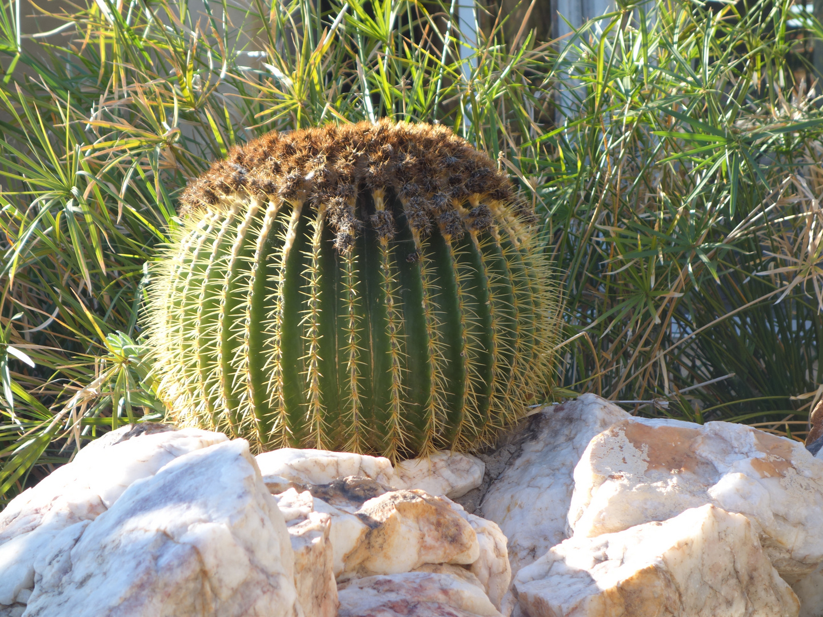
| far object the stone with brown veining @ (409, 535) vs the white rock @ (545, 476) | the white rock |
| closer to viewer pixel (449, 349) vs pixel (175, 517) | pixel (175, 517) |
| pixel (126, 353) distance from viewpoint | 1.57 m |
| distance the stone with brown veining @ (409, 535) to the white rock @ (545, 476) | 0.29 m |
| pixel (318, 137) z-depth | 1.31 m |
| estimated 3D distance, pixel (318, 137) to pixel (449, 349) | 0.30 m |
